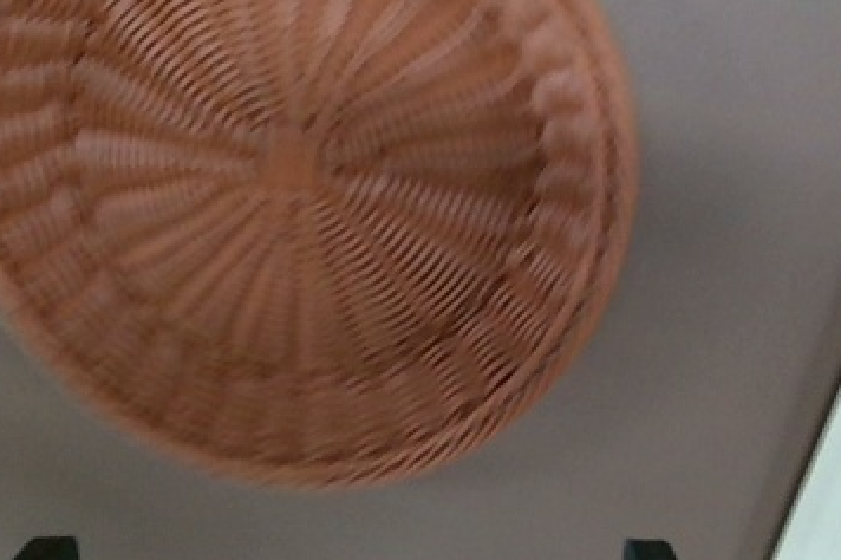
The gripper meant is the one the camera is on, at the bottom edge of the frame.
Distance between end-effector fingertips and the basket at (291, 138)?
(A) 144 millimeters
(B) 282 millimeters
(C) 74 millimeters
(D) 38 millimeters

(B)

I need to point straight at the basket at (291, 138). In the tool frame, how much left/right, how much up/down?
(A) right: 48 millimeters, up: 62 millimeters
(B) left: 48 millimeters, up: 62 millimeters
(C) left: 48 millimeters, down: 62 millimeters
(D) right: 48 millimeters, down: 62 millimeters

(B)

